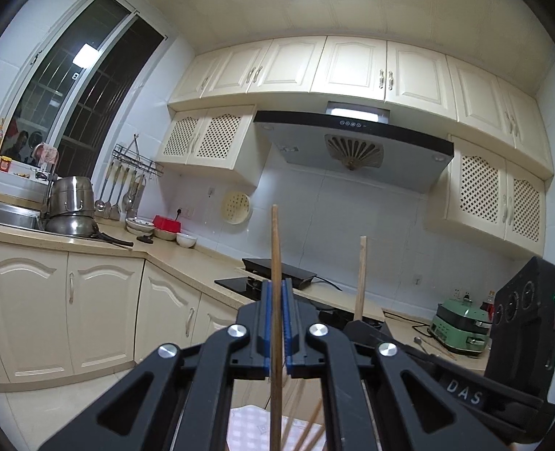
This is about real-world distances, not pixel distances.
**Tell me how far it is between point (312, 366) and point (412, 225). Reply in plain English.**
It's about 1.286 metres.

**Give me the range from the camera to point (398, 228). Reply in plain English.**
Around 1.134 metres.

**Is a range hood in the frame?**
Yes

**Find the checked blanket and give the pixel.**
I don't see the checked blanket anywhere in the frame.

